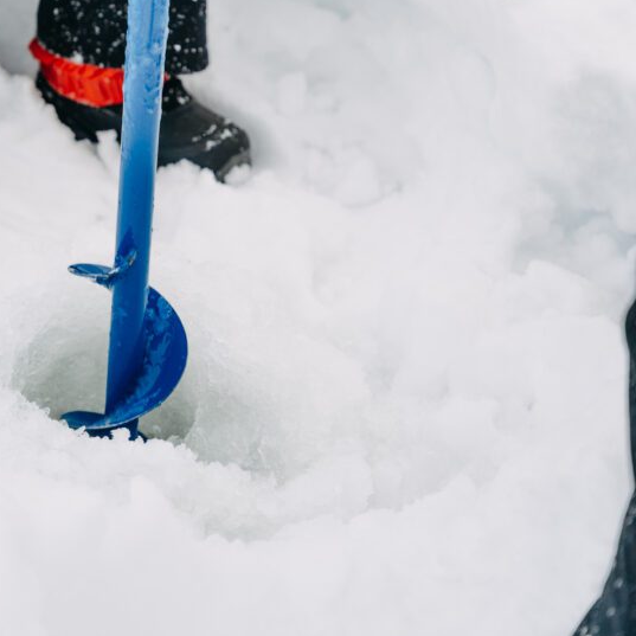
Relative to the camera, is the blue ice auger shaft farther off than pixel (490, 115)? Write 1 for yes and 0 for no. 0
Relative to the camera, is pixel (556, 139) farther off than pixel (256, 623)? Write 1 for yes and 0 for no. 1
What's the range from the camera to the black snow boot at (175, 127)? 199 cm
what's the real distance the black snow boot at (175, 127) to the blue ice auger shaft at (130, 288) 40 cm
Guess how far pixel (496, 359) is from the lens. 174 cm
